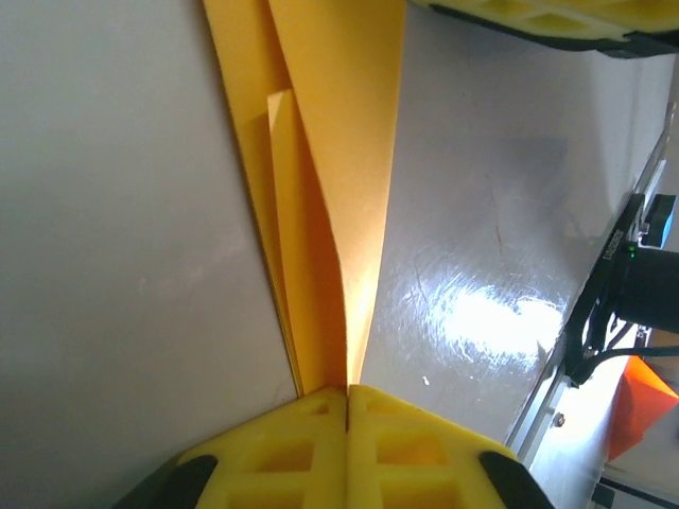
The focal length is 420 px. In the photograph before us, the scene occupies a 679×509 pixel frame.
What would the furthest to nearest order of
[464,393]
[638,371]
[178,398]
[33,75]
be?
[638,371] > [464,393] > [178,398] > [33,75]

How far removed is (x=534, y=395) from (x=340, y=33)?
23.9cm

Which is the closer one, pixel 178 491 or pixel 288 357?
pixel 178 491

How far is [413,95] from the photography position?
95mm

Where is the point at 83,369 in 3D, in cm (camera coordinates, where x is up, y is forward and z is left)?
(-1.5, 5.3, 3.3)

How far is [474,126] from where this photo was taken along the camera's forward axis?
12.1 centimetres

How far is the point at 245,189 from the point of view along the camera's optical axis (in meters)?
0.066

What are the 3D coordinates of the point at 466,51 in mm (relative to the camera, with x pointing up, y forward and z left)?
(53, 109, -33)

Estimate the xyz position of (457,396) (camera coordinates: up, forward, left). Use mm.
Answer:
(-52, 152, -43)

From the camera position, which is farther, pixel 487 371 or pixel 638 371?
pixel 638 371

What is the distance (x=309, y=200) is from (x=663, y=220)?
517 millimetres

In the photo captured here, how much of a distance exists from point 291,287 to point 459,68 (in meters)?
0.075

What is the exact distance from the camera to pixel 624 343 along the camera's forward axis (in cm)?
37.6

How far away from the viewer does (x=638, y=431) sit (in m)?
0.629

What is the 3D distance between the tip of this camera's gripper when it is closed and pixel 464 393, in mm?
79

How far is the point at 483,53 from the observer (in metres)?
0.116

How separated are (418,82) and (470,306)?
0.264 feet

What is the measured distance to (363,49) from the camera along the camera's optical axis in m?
0.074

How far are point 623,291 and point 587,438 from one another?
224 millimetres

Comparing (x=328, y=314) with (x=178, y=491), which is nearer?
(x=178, y=491)

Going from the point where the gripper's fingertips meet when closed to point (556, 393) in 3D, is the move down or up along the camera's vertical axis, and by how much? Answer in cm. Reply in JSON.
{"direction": "down", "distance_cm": 6.1}

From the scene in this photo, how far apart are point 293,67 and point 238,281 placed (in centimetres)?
3.5

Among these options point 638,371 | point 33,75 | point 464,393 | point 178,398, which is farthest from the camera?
point 638,371

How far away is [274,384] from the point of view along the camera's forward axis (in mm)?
80

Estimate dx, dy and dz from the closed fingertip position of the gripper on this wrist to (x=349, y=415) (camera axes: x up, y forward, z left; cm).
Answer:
(0.5, -1.7, 0.0)

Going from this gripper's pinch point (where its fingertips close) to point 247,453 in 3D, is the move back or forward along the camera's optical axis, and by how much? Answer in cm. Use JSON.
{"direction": "back", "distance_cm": 2.8}

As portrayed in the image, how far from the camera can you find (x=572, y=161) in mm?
209
